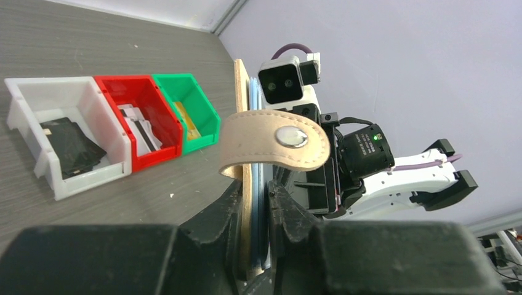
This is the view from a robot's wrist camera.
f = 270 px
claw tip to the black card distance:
440 mm.
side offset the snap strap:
Right: 9 mm.
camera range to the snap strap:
113 mm.
